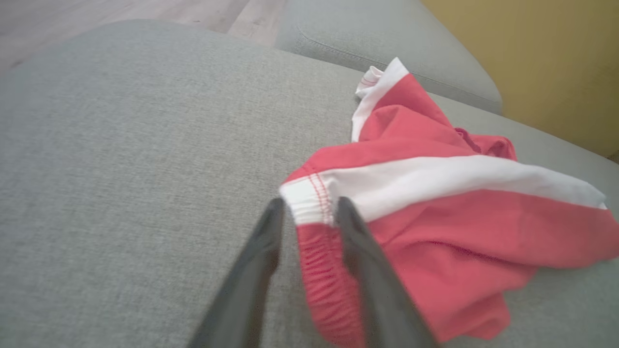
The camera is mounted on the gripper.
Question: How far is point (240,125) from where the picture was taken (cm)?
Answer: Roughly 18.7 centimetres

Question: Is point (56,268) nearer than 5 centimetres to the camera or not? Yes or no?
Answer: No

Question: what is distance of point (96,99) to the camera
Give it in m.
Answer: Roughly 0.173 metres

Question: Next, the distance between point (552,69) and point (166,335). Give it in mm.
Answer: Roughly 803 millimetres

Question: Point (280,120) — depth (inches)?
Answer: Roughly 7.9 inches

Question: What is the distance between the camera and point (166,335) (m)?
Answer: Roughly 0.102 metres

